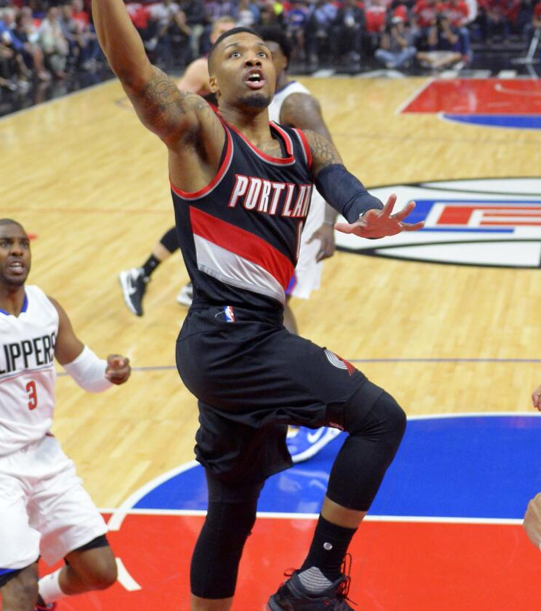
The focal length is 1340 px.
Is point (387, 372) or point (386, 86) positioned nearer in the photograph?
point (387, 372)

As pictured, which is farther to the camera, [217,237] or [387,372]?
[387,372]

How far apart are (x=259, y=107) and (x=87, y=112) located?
1435cm

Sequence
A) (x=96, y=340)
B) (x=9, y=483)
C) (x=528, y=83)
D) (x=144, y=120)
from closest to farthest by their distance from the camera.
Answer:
(x=144, y=120) → (x=9, y=483) → (x=96, y=340) → (x=528, y=83)

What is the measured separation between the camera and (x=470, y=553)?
531cm

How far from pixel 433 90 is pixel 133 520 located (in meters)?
15.0

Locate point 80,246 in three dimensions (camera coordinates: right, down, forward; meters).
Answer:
(-1.51, -0.47, 10.65)

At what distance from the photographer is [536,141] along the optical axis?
1492 centimetres

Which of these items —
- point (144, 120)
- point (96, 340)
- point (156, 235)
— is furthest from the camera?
point (156, 235)

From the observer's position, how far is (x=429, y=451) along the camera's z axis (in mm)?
6418

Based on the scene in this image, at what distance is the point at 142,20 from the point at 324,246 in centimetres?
1769

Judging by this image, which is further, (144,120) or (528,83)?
(528,83)

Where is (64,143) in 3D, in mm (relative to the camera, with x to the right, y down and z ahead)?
(-2361, -1850, 15349)

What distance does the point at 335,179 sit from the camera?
3.72 m

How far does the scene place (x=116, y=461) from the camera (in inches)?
252

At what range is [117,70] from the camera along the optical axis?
3442 millimetres

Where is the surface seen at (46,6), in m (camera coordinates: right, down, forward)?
(-3.92, -5.24, 23.44)

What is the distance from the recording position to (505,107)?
17.6 m

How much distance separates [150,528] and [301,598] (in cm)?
192

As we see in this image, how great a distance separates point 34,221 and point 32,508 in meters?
7.36

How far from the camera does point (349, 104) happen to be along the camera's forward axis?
18162mm

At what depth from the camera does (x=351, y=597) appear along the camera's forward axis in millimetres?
4997

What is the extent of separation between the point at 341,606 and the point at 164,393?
3.63 meters
